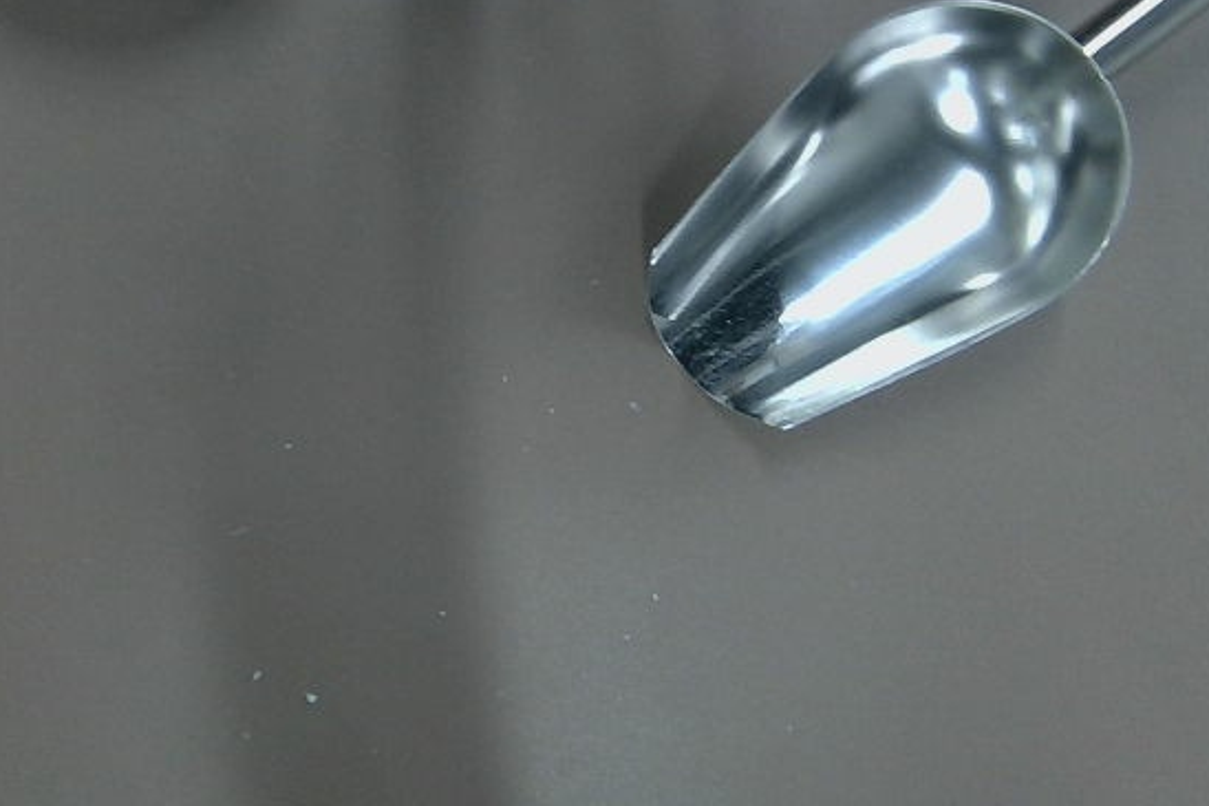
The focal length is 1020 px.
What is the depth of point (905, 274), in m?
0.309
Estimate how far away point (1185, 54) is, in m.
0.335
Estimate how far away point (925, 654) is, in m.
0.332
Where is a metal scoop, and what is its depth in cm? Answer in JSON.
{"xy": [929, 193], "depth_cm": 30.7}
